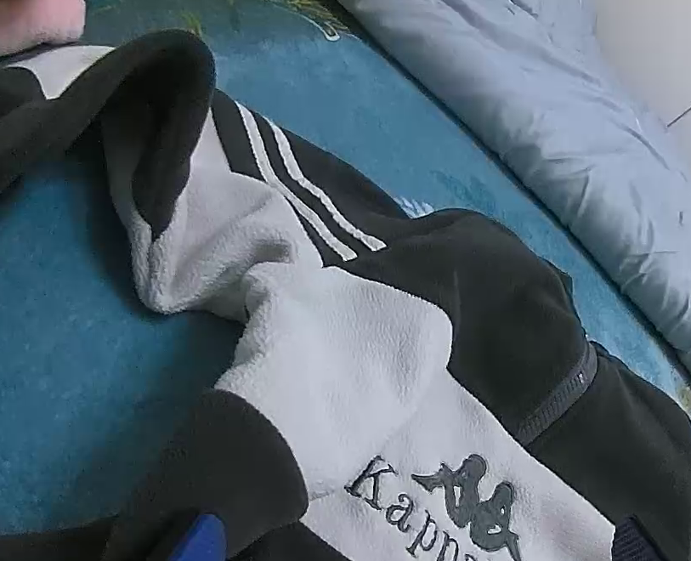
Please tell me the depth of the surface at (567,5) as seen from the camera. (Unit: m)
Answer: 0.955 m.
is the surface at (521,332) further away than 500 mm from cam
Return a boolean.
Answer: False
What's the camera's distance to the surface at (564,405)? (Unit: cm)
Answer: 27.2 cm.
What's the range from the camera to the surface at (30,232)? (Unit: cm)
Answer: 20.6 cm.
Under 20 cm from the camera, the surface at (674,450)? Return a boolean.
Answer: False
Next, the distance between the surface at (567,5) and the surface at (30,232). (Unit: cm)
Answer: 112.8 cm.
